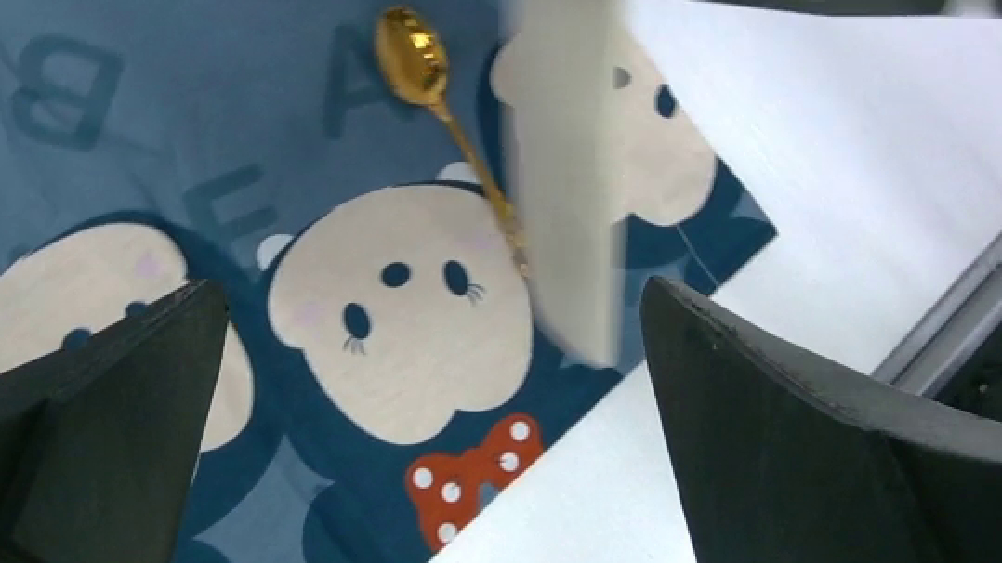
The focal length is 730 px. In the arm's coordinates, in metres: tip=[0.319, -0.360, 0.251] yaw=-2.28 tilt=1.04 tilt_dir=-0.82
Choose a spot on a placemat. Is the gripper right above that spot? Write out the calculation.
Placemat: pixel (101, 93)
Where the gripper would land: (347, 312)
Offset right in the picture ≈ -0.124 m
Offset up in the picture ≈ 0.107 m
Picture right, in the arm's axes = (cos(yaw), sin(yaw)) = (cos(-2.28), sin(-2.28)) = (-0.651, -0.759)
Picture up, in the arm's axes = (-sin(yaw), cos(yaw)) = (0.759, -0.651)
Move = offset right * picture right + offset up * picture up = -0.124 * (-0.651, -0.759) + 0.107 * (0.759, -0.651) = (0.162, 0.024) m
Goal = tip + move = (0.319, -0.360) + (0.162, 0.024) = (0.481, -0.336) m
Distance to move = sqrt(0.162^2 + 0.024^2) = 0.164 m
Lined up (within 0.02 m)? 0.164 >= 0.02, so no
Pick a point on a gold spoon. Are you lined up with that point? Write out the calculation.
Gold spoon: pixel (409, 51)
Where the gripper would land: (347, 312)
Offset right in the picture ≈ 0.027 m
Offset up in the picture ≈ 0.133 m
Picture right, in the arm's axes = (cos(yaw), sin(yaw)) = (cos(-2.28), sin(-2.28)) = (-0.651, -0.759)
Picture up, in the arm's axes = (-sin(yaw), cos(yaw)) = (0.759, -0.651)
Move = offset right * picture right + offset up * picture up = 0.027 * (-0.651, -0.759) + 0.133 * (0.759, -0.651) = (0.083, -0.107) m
Goal = tip + move = (0.319, -0.360) + (0.083, -0.107) = (0.402, -0.467) m
Distance to move = sqrt(0.083^2 + (-0.107)^2) = 0.135 m
Lined up (within 0.02 m)? 0.135 >= 0.02, so no
